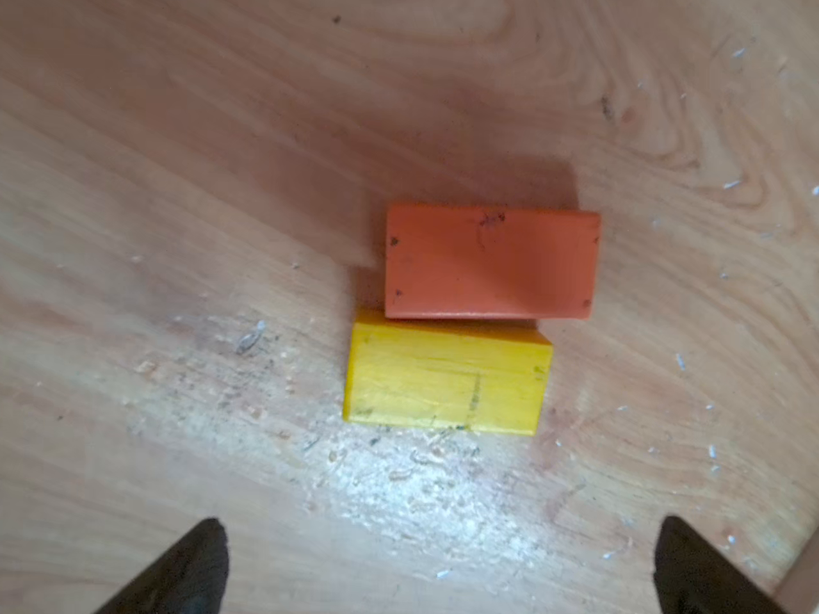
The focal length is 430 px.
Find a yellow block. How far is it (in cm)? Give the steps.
Position in the image: (430, 374)
Edge pixels: (348, 365), (545, 383)
Size in pixels = sqrt((545 - 348)**2 + (383 - 365)**2) = 198 px
True size ~ 5.9 cm
Distance = focal length * true size / size in pixels = 430 * 5.9 / 198 = 12.8 cm
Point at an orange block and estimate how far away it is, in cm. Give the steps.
Position in the image: (473, 262)
Edge pixels: (386, 260), (595, 267)
Size in pixels = sqrt((595 - 386)**2 + (267 - 260)**2) = 209 px
True size ~ 6.0 cm
Distance = focal length * true size / size in pixels = 430 * 6.0 / 209 = 12.3 cm
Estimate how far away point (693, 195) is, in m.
0.140
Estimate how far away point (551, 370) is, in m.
0.145
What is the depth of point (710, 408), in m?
0.159
